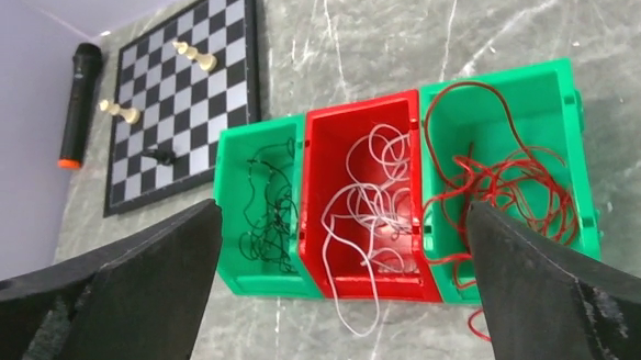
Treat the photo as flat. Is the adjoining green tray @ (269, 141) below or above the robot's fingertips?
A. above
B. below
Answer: A.
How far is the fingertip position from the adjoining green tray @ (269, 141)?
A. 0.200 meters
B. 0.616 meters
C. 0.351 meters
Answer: C.
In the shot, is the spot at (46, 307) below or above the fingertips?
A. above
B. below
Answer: B.
